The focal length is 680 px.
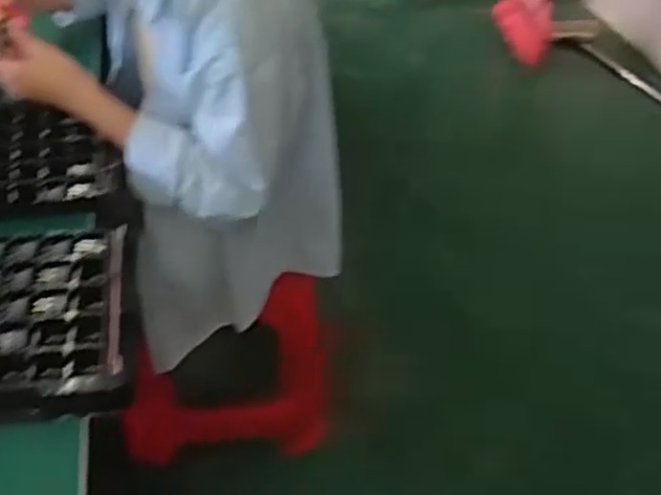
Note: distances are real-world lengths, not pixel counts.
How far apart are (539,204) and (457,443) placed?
116.3cm

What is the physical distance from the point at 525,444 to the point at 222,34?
104.8 cm

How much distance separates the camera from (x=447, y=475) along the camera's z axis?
4.789 feet

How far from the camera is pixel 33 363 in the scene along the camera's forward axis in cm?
56.7

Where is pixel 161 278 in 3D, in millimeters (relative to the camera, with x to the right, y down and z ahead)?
(-244, 44, 956)

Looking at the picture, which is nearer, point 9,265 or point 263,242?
point 9,265

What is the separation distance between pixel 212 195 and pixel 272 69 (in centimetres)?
15.4

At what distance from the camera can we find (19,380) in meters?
0.552

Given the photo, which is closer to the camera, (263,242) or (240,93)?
(240,93)

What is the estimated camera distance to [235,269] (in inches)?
37.83

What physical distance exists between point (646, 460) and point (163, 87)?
107.0 centimetres

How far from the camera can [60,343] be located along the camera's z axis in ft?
1.928

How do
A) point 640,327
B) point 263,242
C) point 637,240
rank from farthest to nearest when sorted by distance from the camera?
1. point 637,240
2. point 640,327
3. point 263,242

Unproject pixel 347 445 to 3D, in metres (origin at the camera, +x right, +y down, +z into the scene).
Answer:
(0.032, 0.445, 1.553)

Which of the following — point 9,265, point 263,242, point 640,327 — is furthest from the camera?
point 640,327

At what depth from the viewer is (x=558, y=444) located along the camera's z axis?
53.49 inches

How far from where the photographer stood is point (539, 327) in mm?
2148

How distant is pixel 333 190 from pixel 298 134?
12.8 cm

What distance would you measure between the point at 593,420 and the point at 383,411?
43.0cm

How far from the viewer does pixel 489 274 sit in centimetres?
233.0

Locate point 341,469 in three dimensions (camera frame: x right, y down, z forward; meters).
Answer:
(0.019, 0.496, 1.543)

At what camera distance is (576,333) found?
6.464 ft

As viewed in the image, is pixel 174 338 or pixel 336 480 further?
pixel 336 480
